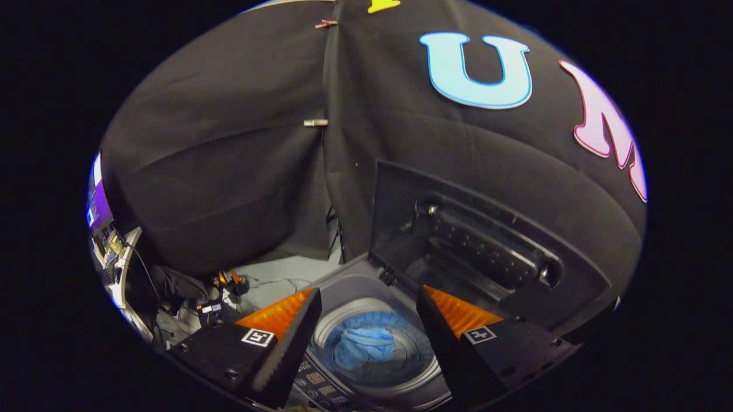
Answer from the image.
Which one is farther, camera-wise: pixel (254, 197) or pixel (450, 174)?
Pixel (254, 197), it's more distant.

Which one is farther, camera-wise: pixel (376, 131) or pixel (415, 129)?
Pixel (376, 131), it's more distant.

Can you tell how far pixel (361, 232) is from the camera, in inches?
That's 37.1 inches.

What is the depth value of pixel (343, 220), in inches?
Somewhere near 37.3 inches.

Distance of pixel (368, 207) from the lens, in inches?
Roughly 34.6 inches.

